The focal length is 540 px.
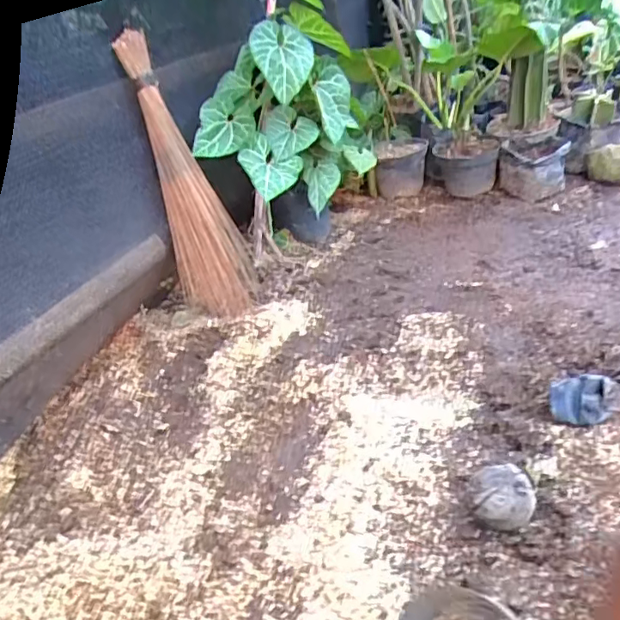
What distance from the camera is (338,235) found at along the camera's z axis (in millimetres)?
1506

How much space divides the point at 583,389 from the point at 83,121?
2.979 ft

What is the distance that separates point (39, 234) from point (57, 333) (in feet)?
0.526

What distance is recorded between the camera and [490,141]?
5.434ft

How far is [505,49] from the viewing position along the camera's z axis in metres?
1.729

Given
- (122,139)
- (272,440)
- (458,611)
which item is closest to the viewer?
(458,611)

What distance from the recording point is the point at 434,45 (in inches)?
68.26

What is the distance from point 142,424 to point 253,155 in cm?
61.2

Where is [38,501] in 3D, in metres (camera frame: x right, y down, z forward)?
(-0.427, 0.301, 0.855)

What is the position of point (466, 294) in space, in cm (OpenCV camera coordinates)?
(34.0, -3.5, 118.2)

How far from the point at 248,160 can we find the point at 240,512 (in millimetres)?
739

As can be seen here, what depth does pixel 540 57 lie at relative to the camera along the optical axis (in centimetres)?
160.8

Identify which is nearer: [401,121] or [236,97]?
[236,97]

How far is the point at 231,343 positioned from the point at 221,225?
243 mm

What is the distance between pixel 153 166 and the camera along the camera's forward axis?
1086mm

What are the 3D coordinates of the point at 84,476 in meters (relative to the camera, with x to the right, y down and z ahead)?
(-0.367, 0.271, 0.887)

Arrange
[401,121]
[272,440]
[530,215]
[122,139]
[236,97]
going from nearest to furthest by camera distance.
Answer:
[272,440]
[122,139]
[236,97]
[530,215]
[401,121]

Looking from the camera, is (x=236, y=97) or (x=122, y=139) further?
(x=236, y=97)

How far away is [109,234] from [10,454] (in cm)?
43.6

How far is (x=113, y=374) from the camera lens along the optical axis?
1083 mm

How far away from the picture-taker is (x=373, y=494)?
0.752 meters

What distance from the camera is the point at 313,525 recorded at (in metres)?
0.711
